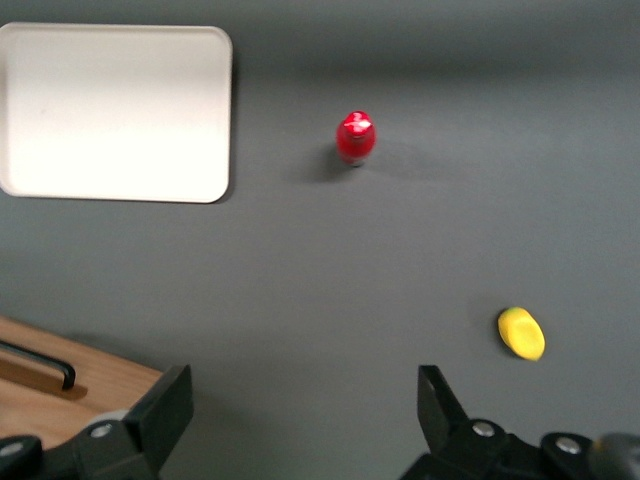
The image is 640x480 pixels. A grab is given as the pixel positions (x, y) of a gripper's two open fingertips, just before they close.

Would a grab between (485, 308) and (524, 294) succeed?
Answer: No

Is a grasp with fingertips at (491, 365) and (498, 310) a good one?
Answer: No

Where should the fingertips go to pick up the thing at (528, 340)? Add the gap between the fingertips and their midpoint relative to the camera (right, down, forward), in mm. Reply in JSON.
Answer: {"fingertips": [[495, 342], [538, 320]], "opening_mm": 76, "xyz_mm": [302, 144, 602]}

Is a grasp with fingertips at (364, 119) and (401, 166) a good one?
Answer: No

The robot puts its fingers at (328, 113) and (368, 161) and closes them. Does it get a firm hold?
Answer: Yes

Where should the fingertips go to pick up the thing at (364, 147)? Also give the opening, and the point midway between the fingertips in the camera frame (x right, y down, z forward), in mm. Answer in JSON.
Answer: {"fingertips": [[332, 143], [382, 118]], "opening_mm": 65, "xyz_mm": [38, -127, 448]}

